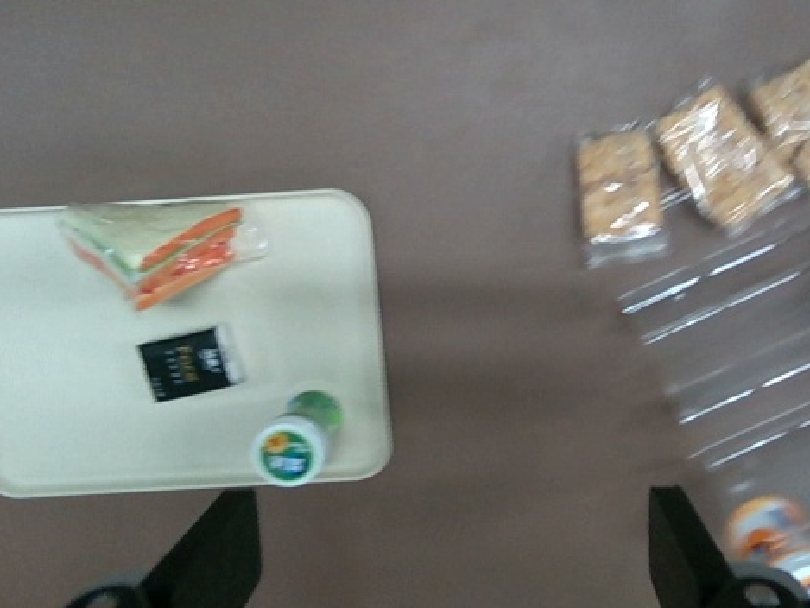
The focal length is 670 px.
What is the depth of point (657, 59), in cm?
56.2
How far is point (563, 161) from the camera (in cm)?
57.5
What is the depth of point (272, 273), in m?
0.588
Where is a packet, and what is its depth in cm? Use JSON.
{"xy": [714, 151], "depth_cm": 54.0}
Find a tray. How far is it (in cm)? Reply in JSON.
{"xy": [66, 420], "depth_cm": 60.8}
